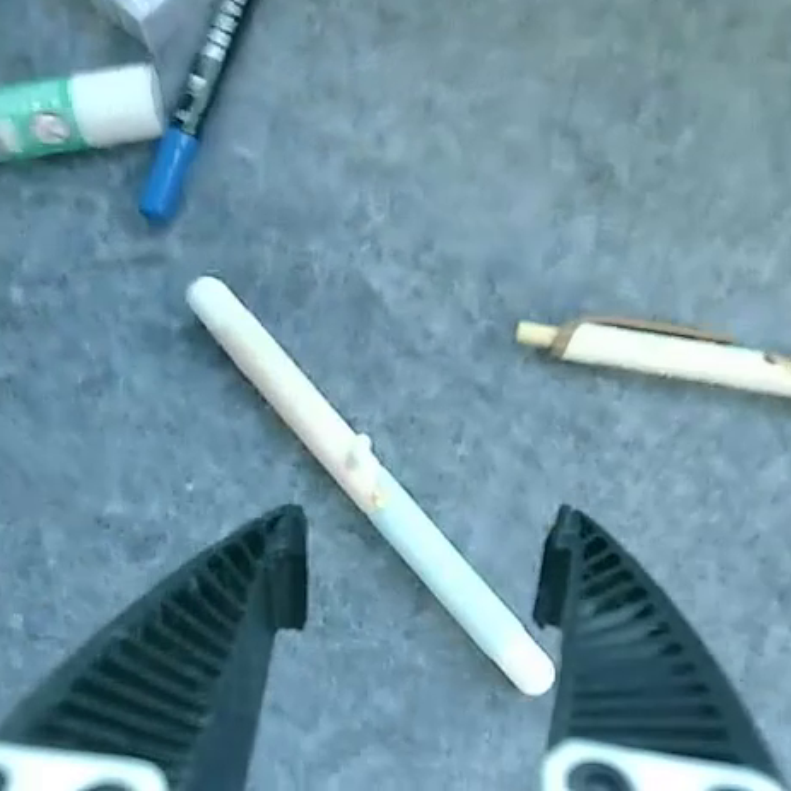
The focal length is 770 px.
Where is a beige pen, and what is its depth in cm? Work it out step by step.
Position in the image: (711, 361)
Edge pixels: (700, 383), (708, 335)
Apparent size = sqrt((708 - 700)^2 + (383 - 335)^2) = 49 px
Actual size ≈ 1.4 cm
Depth = focal length * actual size / apparent size = 770 * 1.4 / 49 = 22.0 cm
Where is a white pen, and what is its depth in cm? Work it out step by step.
Position in the image: (361, 474)
Edge pixels: (352, 502), (387, 471)
Apparent size = sqrt((387 - 352)^2 + (502 - 471)^2) = 47 px
Actual size ≈ 1.2 cm
Depth = focal length * actual size / apparent size = 770 * 1.2 / 47 = 19.7 cm
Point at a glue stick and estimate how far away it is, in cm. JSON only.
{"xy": [11, 123], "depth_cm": 20.9}
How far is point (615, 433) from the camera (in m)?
0.213
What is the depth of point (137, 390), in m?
0.212
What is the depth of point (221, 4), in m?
0.236
